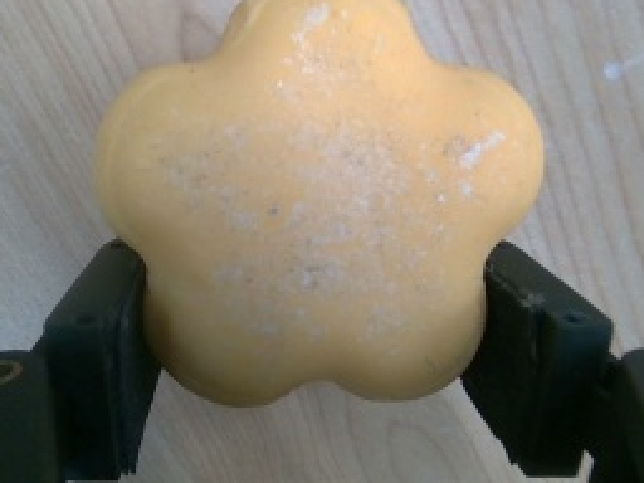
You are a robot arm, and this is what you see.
Can you tell how far the yellow flower-shaped soap is from the camera in inches? Say it as you would aloud. -> Three inches.
For the yellow flower-shaped soap, is its width over 6 inches? Write 1 for yes and 0 for no. -> 0
